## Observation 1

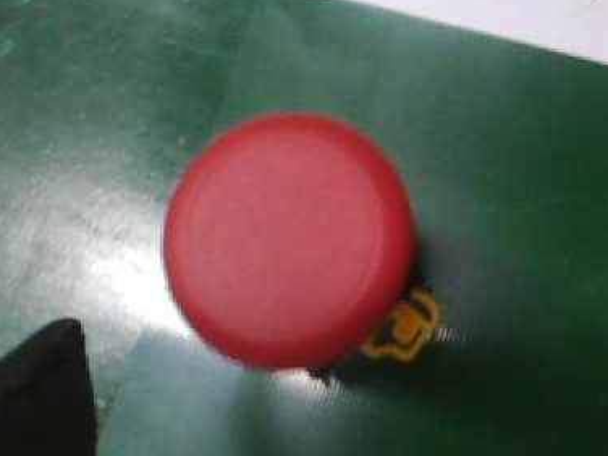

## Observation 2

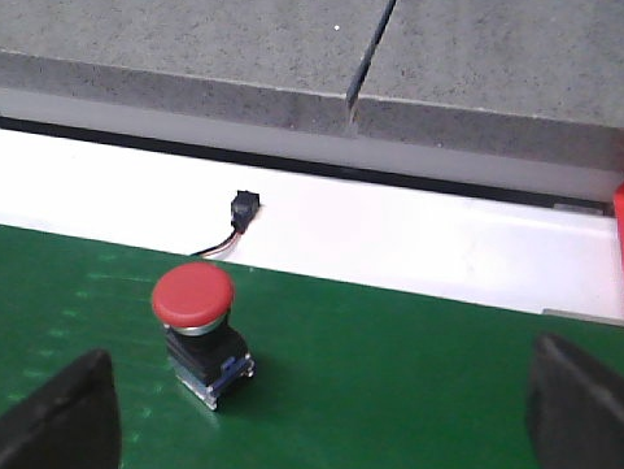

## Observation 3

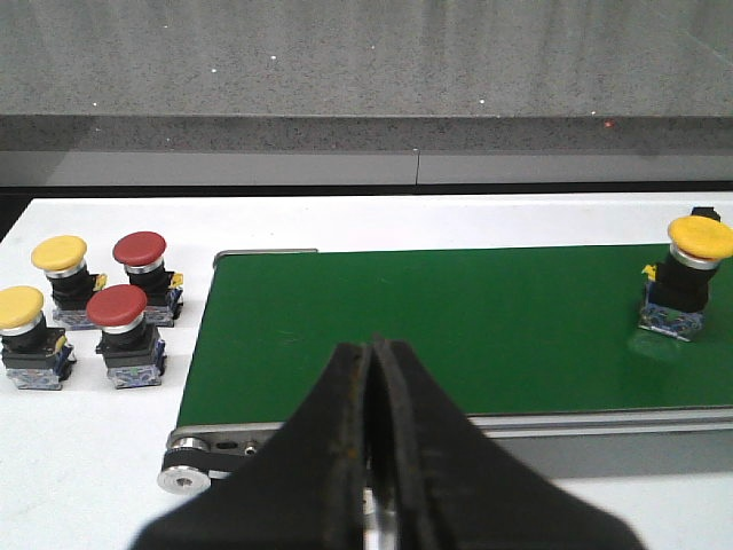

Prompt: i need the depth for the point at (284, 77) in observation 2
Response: 51.5 centimeters

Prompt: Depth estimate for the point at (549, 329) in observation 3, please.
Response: 37.5 centimeters

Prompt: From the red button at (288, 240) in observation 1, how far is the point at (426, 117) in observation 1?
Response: 9.3 centimeters

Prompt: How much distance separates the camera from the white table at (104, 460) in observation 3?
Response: 37.4 centimeters

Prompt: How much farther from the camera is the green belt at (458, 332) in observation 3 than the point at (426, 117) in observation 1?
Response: 17.9 centimeters

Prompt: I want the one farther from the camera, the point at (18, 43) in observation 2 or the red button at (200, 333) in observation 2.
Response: The point at (18, 43) in observation 2

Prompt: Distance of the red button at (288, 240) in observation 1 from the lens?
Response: 11.1 centimeters

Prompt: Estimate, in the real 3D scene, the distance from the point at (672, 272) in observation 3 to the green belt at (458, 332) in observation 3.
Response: 13.8 centimeters

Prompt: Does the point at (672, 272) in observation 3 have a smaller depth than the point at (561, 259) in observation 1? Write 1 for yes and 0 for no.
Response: 0

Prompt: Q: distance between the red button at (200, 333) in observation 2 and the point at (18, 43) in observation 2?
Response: 40.0 centimeters

